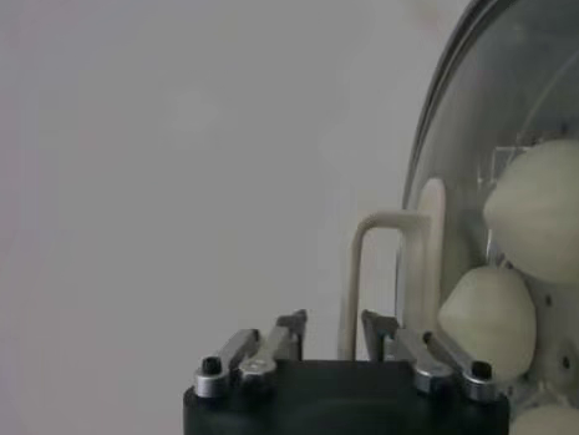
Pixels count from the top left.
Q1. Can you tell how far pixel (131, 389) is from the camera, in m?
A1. approximately 0.484 m

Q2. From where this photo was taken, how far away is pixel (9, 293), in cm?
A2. approximately 47.9 cm

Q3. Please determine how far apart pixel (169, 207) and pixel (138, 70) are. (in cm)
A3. approximately 17.3 cm

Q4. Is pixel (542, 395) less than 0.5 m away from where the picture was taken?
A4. yes

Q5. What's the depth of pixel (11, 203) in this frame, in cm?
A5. approximately 48.6 cm

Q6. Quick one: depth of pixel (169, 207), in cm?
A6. approximately 50.3 cm

